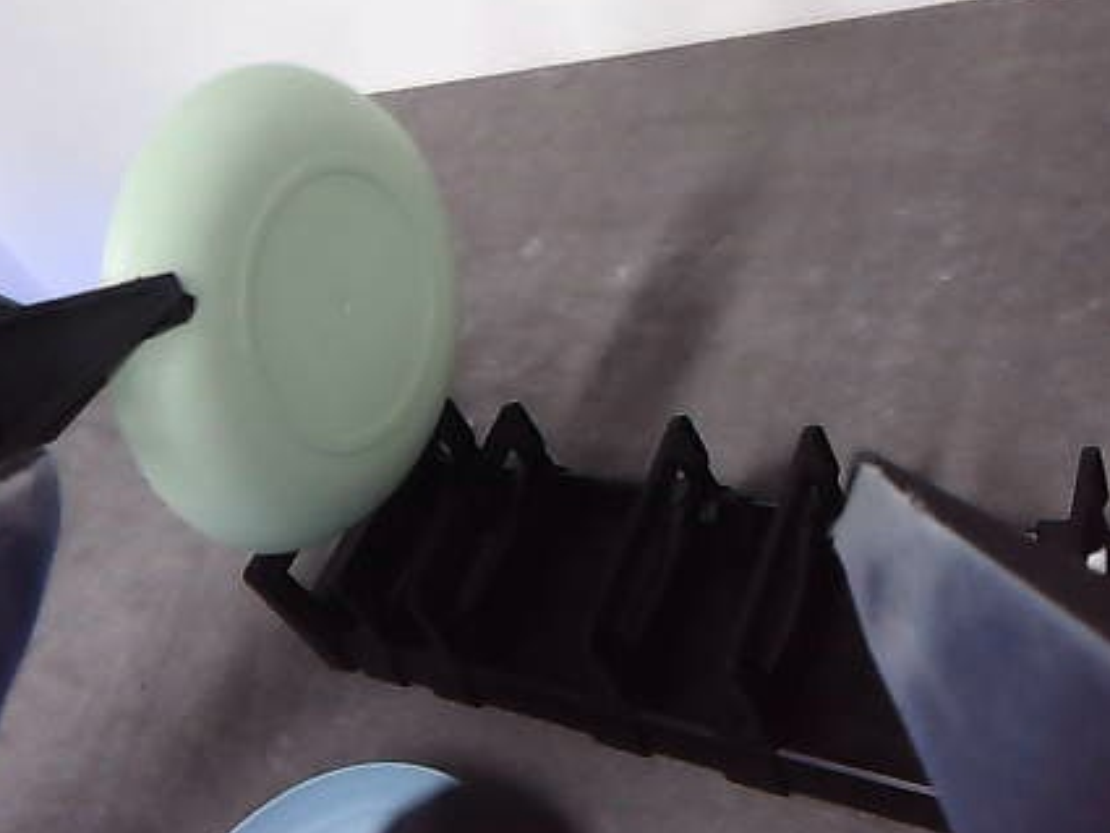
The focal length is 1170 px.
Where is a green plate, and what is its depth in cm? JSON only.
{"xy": [272, 419], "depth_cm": 41.4}
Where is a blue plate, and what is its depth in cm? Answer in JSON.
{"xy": [319, 831], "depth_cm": 50.2}
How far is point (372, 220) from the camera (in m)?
0.45
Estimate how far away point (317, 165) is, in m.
0.43
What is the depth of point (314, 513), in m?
0.43
